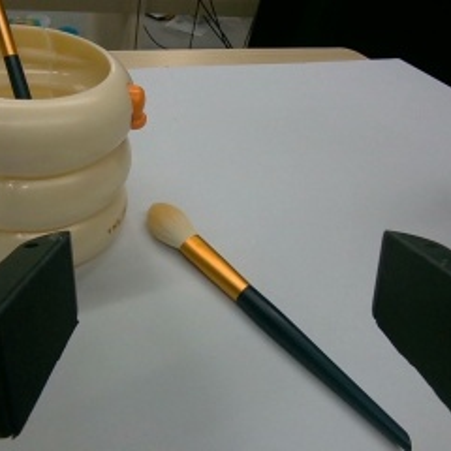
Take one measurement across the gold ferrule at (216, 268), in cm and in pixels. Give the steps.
True size ≈ 4.5 cm
Edge pixels: (185, 240), (241, 291)
Size in the image = √((241 - 185)² + (291 - 240)²) = 76 px
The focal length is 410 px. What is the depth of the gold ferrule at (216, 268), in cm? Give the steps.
Depth = focal length · true size / size in the image = 410 · 4.5 / 76 = 24.3 cm
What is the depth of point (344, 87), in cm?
50.2
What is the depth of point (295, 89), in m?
0.470
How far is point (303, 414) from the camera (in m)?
0.191
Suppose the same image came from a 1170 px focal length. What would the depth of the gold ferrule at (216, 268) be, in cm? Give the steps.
Depth = focal length · true size / size in the image = 1170 · 4.5 / 76 = 69.3 cm
